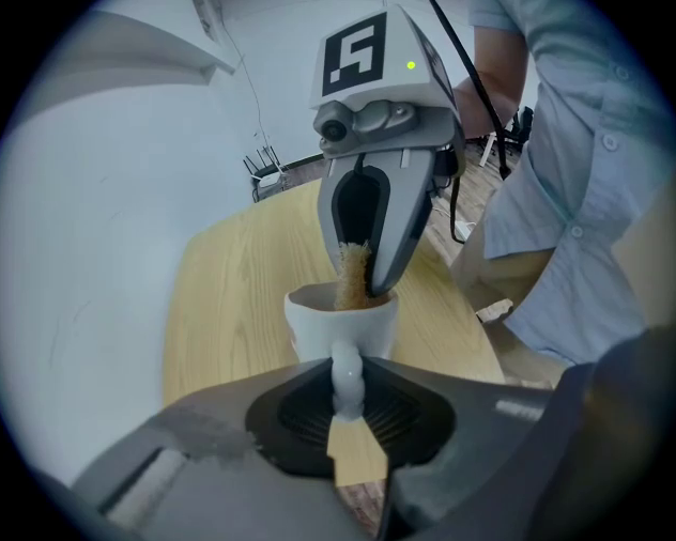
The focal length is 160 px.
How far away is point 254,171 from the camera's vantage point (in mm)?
1494

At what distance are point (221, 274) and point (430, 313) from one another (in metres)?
0.404

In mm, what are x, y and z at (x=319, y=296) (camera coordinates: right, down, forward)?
(-18, 25, 152)

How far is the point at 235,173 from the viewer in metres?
1.014

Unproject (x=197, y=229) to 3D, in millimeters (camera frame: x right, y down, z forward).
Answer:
(-556, -165, 515)

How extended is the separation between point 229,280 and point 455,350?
0.405m

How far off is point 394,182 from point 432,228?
1.128 m

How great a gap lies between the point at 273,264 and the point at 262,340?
14.0 cm

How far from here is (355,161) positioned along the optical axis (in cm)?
10.6

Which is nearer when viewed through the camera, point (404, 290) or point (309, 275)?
point (404, 290)

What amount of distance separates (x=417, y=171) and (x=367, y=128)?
42 millimetres

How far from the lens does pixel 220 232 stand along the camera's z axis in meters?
0.411

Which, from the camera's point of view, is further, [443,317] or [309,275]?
[309,275]

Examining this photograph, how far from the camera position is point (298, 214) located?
14.36 inches

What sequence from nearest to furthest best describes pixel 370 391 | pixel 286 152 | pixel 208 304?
pixel 370 391 < pixel 208 304 < pixel 286 152

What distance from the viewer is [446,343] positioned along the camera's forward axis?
169 millimetres

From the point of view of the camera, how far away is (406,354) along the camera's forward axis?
0.175 m

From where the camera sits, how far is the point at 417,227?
9.3cm

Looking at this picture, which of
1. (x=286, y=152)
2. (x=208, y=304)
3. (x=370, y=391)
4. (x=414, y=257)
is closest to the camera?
(x=370, y=391)

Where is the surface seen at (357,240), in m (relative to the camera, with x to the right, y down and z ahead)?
(0.016, -0.024, 0.127)

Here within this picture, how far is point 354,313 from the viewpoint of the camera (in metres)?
0.112

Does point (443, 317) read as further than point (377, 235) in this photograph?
Yes

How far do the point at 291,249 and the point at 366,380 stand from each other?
10.61 inches
